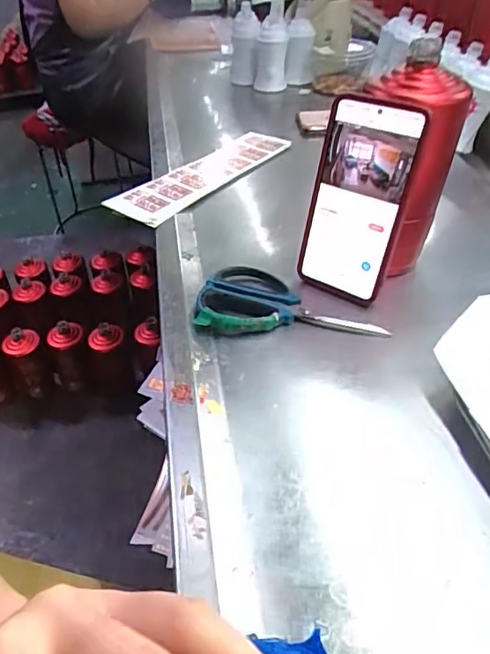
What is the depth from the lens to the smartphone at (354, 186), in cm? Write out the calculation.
Opposite edges: (383, 100), (340, 296)
Physical size across the view: about 17.5 cm
Apparent size = sqrt((383 - 340)^2 + (296 - 100)^2) = 201 px
Focal length: about 530 px
Distance from the camera = focal length * physical size / apparent size = 530 * 17.5 / 201 = 46.1 cm
